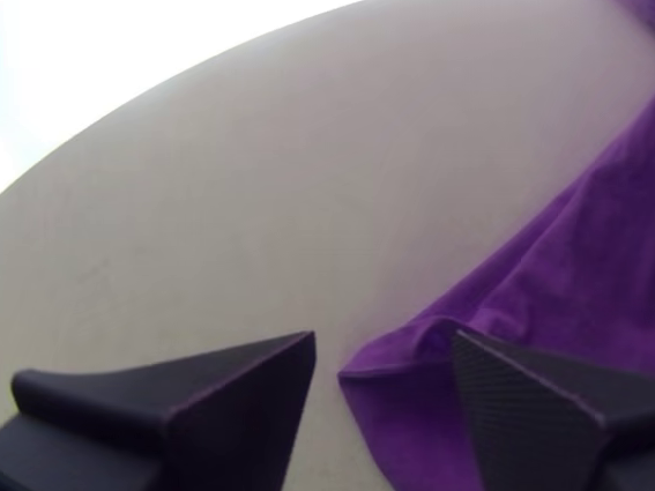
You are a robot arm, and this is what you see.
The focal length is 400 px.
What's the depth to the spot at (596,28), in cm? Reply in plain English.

The depth of the spot at (596,28) is 31 cm.

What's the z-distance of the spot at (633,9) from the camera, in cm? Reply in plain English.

Seen from the camera, the spot at (633,9) lies at a depth of 32 cm.

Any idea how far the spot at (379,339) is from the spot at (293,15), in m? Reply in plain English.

The spot at (293,15) lies at a distance from the spot at (379,339) of about 0.30 m.

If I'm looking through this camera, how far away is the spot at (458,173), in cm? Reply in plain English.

In this image, the depth of the spot at (458,173) is roughly 23 cm.

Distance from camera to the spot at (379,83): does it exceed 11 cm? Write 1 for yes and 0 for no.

1

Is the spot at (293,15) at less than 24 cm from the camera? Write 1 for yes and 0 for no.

0

